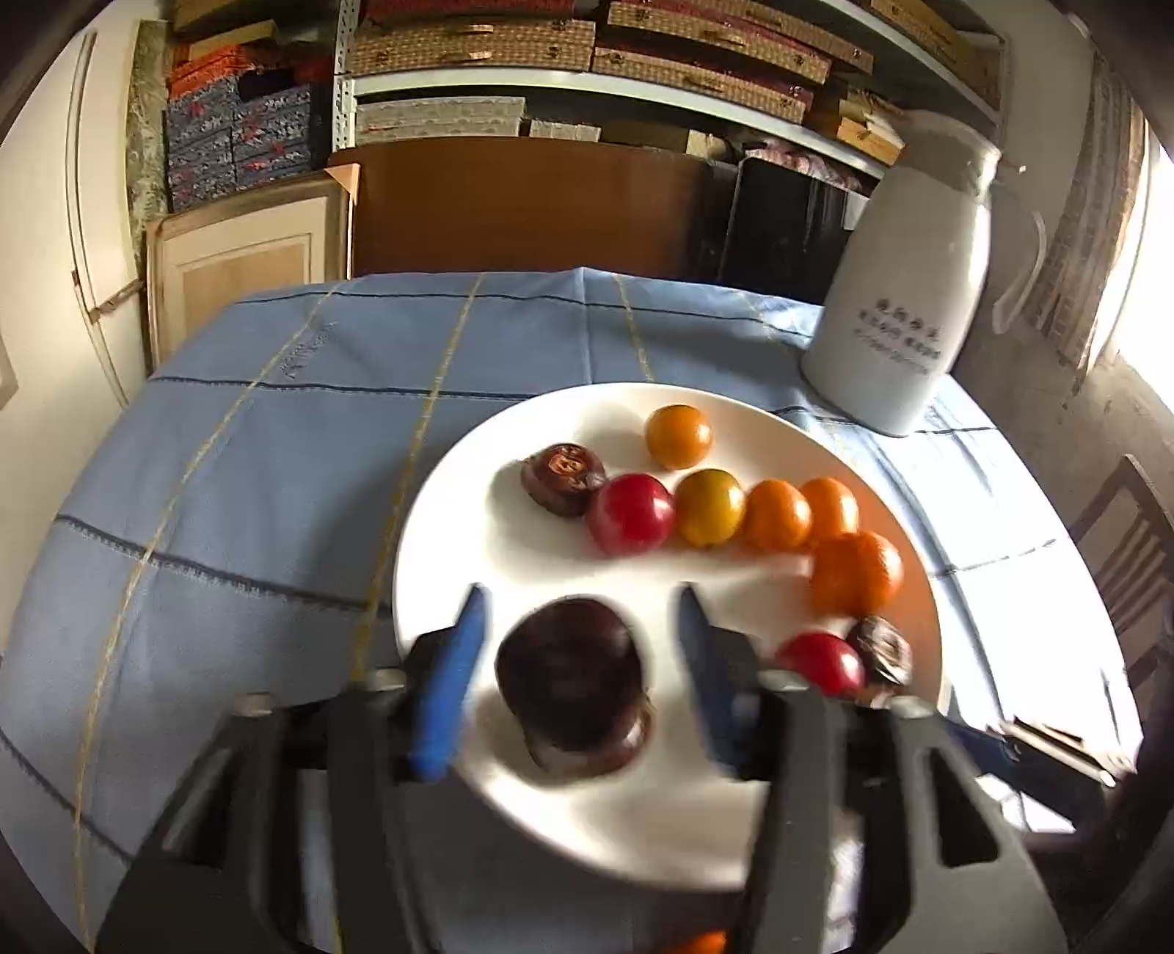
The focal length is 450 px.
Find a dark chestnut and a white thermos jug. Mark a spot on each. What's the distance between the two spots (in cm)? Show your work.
Dark chestnut: pixel (564, 475), depth: about 21.4 cm
White thermos jug: pixel (907, 286), depth: about 26.8 cm
Offset in the image plane: about 31.3 cm
Depth offset = 26.8 - 21.4 = 5.4 cm
Total distance = sqrt(offset in the image plane^2 + depth offset^2) = sqrt(31.3^2 + 5.4^2) = 31.8 cm
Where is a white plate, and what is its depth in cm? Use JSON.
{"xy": [666, 820], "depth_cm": 12.1}
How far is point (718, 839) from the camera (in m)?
0.112
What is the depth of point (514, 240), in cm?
94.1
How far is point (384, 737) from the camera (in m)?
0.061
